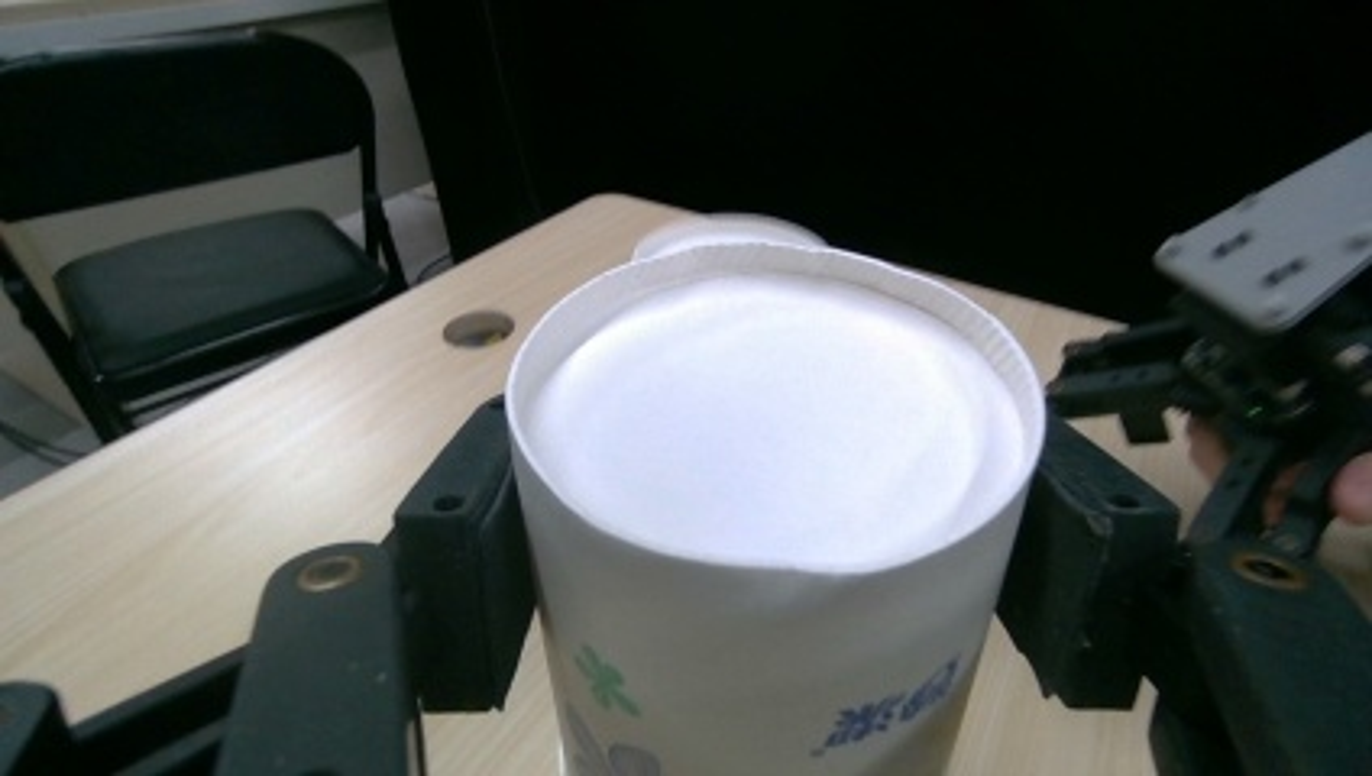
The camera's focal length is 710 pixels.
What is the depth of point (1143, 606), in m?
0.071
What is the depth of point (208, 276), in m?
1.041
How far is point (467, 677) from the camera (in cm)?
7.6
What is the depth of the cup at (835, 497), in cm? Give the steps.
Physical size ≈ 5.0 cm
Edge pixels: (522, 497), (1024, 497)
Size in the image = 1024 - 522 = 502 px
Depth = focal length · physical size / size in the image = 710 · 5.0 / 502 = 7.1 cm
